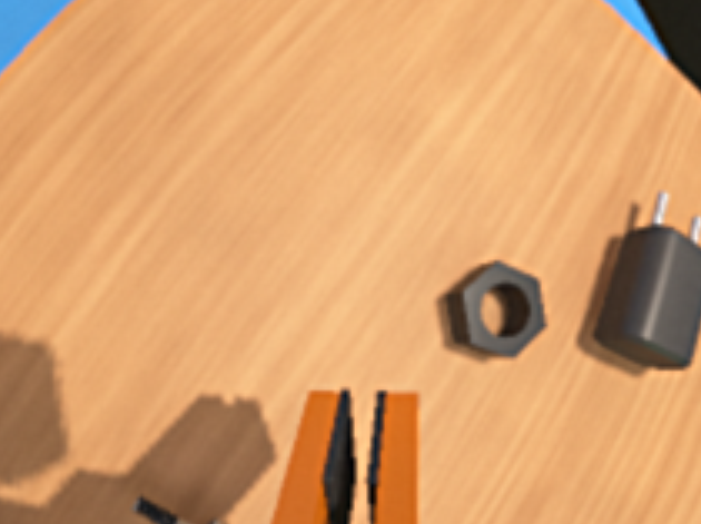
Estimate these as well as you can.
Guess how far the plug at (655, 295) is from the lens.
169 mm

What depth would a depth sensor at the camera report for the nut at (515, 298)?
178 mm

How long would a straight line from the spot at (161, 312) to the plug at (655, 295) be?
147 mm

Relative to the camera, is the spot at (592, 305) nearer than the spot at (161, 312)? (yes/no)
no

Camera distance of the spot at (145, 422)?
154 mm

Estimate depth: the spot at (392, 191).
179 mm

